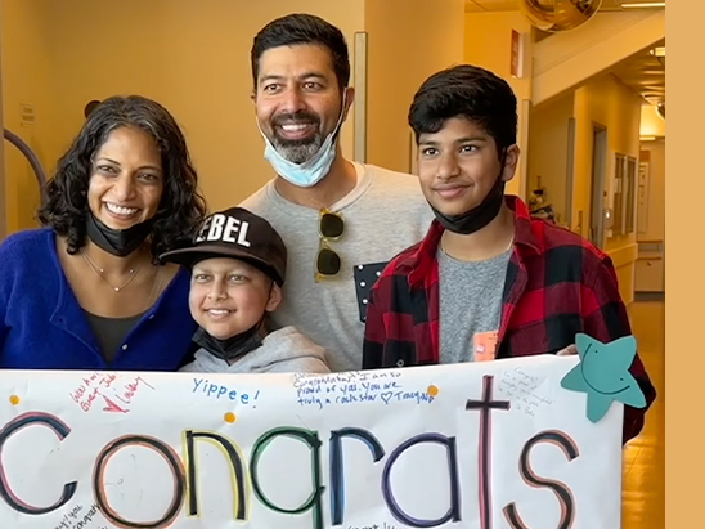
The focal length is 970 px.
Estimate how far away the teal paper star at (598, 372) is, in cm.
167.0
